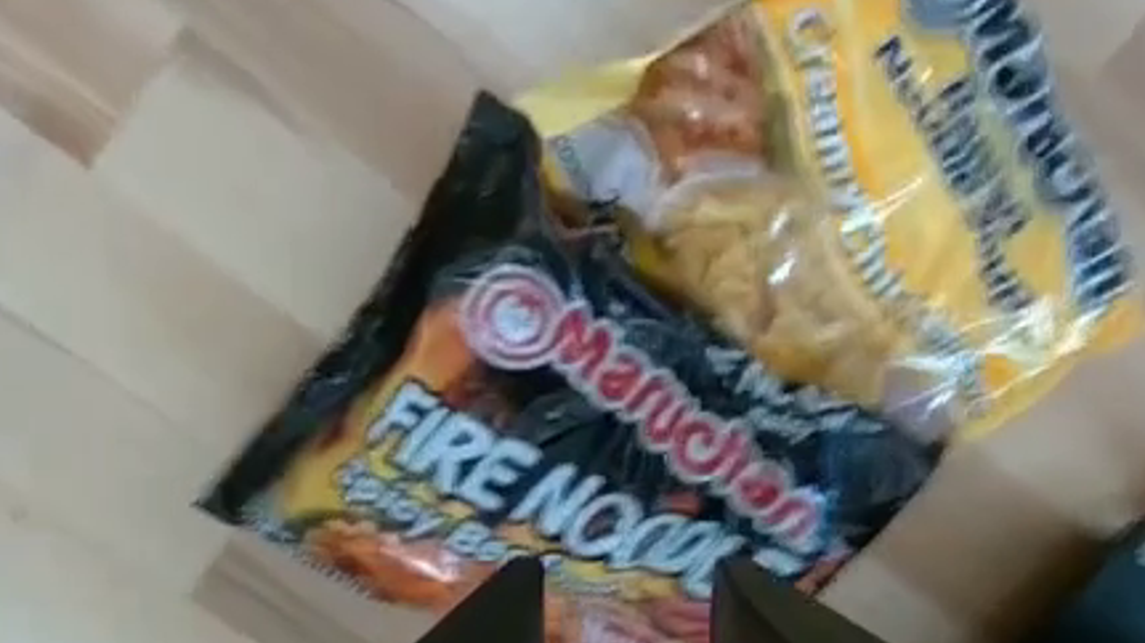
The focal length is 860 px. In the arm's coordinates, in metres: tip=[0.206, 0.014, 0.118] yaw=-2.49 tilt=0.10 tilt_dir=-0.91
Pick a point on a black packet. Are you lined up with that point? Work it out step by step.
Black packet: pixel (567, 471)
Spot straight below the gripper: (598, 436)
Offset right in the picture: about -0.006 m
Offset up in the picture: about -0.008 m
Picture right, in the arm's axes = (cos(yaw), sin(yaw)) = (cos(-2.49), sin(-2.49)) = (-0.795, -0.606)
Picture up, in the arm's axes = (-sin(yaw), cos(yaw)) = (0.606, -0.795)
Move = offset right * picture right + offset up * picture up = -0.006 * (-0.795, -0.606) + (-0.008) * (0.606, -0.795) = (0.000, 0.010) m
New position = tip + move = (0.206, 0.014) + (0.000, 0.010) = (0.206, 0.024) m
Length of the move = sqrt(0.000^2 + 0.010^2) = 0.010 m
Lined up (within 0.02 m)? 0.010 < 0.02, so yes
